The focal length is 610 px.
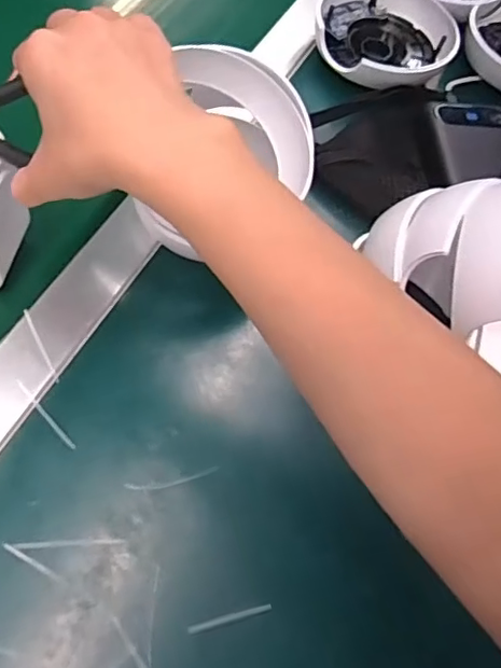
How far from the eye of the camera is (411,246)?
1.019 ft

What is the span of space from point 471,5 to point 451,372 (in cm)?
42.5

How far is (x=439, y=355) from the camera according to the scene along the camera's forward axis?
23.2cm

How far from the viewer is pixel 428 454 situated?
0.229 metres

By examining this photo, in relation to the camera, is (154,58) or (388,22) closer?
(154,58)

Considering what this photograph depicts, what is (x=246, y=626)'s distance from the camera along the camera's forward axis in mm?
329

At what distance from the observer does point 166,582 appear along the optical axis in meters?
0.325

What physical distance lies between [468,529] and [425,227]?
14.3 cm

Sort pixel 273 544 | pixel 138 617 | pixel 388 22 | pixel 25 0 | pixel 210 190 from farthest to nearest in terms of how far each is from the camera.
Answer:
pixel 25 0
pixel 388 22
pixel 273 544
pixel 138 617
pixel 210 190

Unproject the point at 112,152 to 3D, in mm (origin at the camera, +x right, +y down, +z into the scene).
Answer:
(-53, -70, 223)

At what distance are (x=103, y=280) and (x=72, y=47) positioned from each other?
0.222 metres

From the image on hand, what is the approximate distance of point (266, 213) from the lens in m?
0.225

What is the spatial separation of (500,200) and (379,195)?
0.427ft

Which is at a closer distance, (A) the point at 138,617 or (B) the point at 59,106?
(B) the point at 59,106

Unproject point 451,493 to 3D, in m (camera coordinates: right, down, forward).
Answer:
(0.067, 0.052, 0.229)

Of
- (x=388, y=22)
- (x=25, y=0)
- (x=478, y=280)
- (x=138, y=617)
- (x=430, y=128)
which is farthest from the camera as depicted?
(x=25, y=0)

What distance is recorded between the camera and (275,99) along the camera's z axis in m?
0.365

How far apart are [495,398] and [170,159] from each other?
0.145m

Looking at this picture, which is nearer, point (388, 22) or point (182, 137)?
point (182, 137)

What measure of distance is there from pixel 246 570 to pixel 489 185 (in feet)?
0.758

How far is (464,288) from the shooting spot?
0.289m

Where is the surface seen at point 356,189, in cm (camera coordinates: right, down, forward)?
(7.4, -10.3, 42.5)

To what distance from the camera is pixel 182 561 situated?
33.2 centimetres
